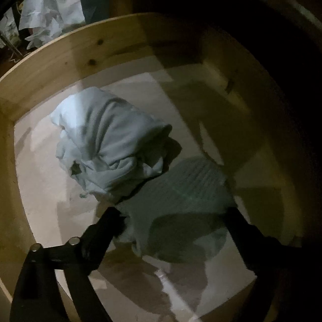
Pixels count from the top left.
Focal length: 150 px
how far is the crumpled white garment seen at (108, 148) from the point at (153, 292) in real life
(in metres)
around 0.146 metres

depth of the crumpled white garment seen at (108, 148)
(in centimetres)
around 10.8 centimetres

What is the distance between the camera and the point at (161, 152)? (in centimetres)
around 13.0 centimetres

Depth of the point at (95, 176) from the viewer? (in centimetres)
around 10.5 centimetres

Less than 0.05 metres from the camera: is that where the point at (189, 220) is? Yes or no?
no

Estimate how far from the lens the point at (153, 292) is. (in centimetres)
around 11.4 centimetres

